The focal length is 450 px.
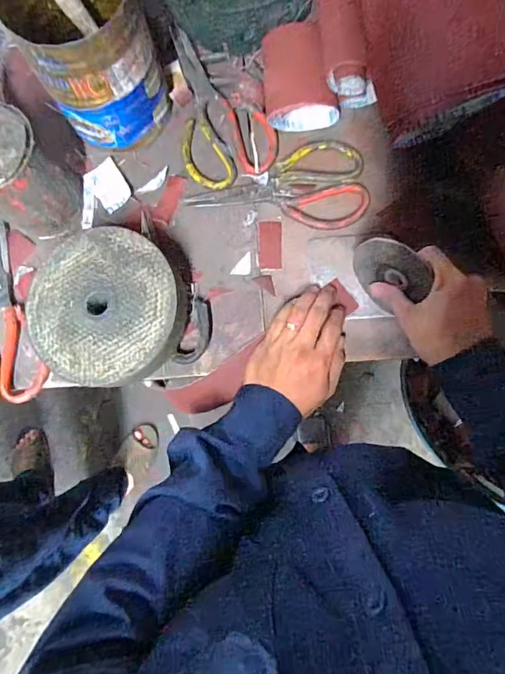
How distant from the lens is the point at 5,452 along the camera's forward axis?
1409 mm

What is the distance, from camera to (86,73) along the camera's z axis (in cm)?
40.4

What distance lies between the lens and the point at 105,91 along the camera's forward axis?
430mm

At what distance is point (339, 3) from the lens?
482 millimetres

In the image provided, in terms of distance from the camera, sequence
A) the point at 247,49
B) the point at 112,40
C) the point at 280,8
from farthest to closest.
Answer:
the point at 247,49, the point at 280,8, the point at 112,40

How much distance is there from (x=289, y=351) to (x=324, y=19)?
37.8cm

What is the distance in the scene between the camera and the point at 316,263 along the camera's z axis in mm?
514

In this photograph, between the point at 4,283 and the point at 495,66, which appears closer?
the point at 495,66

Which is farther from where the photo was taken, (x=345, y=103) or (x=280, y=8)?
(x=345, y=103)

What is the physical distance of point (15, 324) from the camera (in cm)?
51.2

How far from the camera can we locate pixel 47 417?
140.8cm

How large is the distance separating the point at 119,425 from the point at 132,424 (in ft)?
0.131

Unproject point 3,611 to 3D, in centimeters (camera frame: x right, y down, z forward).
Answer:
(-39.9, 44.0, 72.6)

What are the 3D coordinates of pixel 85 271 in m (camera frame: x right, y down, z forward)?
(-0.178, -0.070, 0.469)

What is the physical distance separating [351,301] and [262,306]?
0.329ft

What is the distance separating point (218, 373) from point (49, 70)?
344mm

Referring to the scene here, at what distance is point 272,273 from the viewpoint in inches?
20.22

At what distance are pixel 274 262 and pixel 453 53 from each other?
268 millimetres

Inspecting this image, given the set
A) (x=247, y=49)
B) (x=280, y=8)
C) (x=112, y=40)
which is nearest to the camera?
(x=112, y=40)

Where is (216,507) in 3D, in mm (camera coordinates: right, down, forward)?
(-31, 145, 387)

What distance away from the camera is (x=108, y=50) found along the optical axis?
394mm

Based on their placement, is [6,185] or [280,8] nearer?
[6,185]

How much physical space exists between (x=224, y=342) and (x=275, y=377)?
8.3 centimetres
